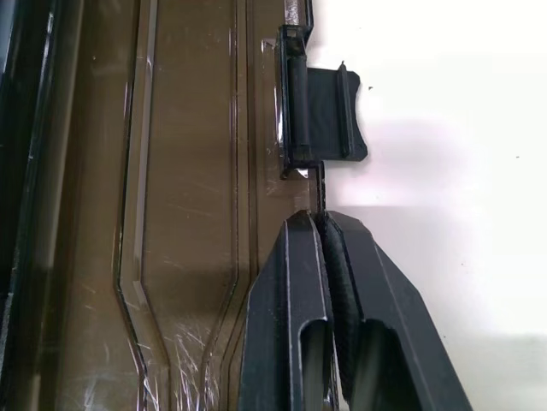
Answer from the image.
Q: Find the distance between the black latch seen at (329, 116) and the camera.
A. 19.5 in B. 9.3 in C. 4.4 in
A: C
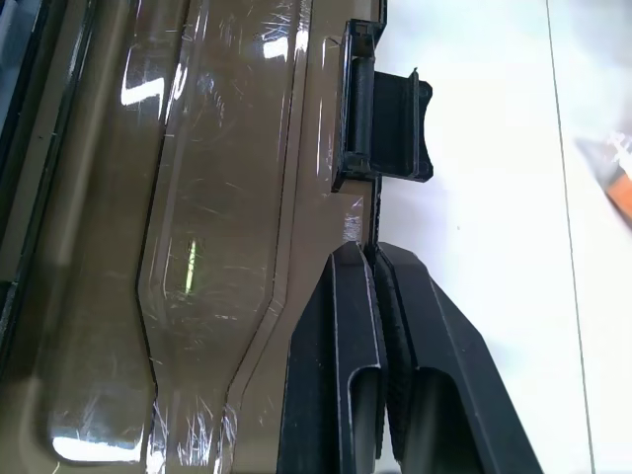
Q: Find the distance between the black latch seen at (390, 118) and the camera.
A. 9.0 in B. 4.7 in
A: B
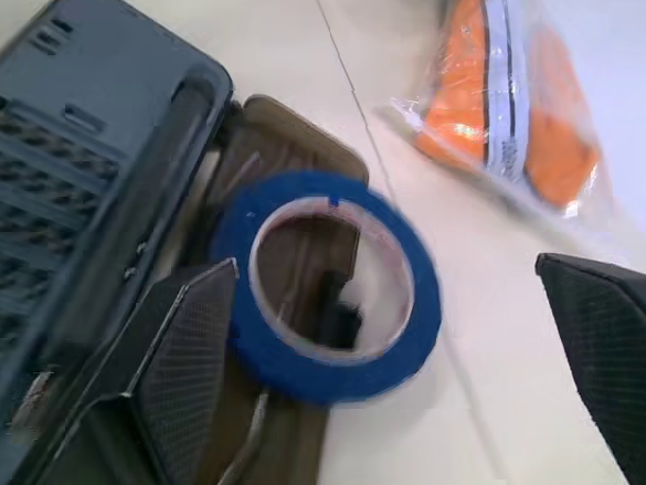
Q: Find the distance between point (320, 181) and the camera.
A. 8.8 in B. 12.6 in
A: A
